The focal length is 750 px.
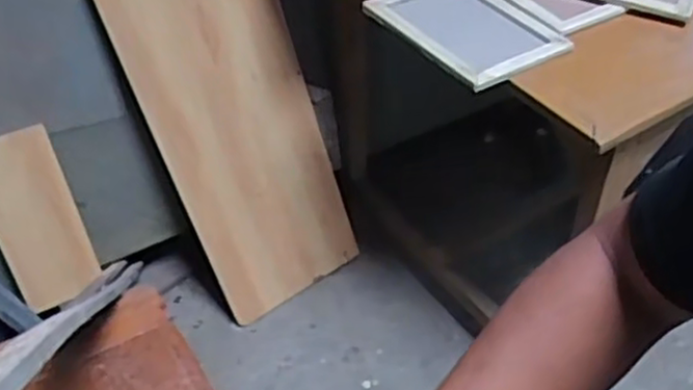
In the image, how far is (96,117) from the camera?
5.135 feet

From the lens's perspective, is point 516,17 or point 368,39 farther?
point 368,39

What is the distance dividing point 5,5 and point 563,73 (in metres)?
0.972

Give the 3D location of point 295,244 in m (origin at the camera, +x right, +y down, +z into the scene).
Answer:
(-0.119, 0.120, 1.805)

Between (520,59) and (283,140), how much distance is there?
716 mm

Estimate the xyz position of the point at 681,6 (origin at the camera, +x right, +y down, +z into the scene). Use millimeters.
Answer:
(596, -335, 1302)

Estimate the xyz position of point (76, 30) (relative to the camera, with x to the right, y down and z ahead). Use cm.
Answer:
(-49.9, -30.4, 147.8)

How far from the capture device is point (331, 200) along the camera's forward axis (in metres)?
1.808

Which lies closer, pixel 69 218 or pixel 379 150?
pixel 69 218

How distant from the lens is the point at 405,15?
1.252 metres

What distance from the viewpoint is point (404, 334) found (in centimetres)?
175.3

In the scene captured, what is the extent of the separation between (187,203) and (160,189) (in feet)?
0.228

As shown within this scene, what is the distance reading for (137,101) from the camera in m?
1.581

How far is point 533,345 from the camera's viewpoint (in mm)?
458

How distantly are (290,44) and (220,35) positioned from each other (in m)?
0.164

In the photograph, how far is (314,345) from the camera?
1.747 metres

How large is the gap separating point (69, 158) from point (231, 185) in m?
0.330

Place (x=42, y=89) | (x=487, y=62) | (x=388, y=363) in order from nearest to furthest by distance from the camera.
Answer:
(x=487, y=62), (x=42, y=89), (x=388, y=363)

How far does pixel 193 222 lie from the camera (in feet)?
5.596

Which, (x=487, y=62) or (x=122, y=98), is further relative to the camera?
(x=122, y=98)

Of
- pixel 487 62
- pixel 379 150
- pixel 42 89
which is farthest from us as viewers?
pixel 379 150

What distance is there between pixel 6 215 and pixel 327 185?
0.672m

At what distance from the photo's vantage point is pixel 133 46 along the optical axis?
1.545m
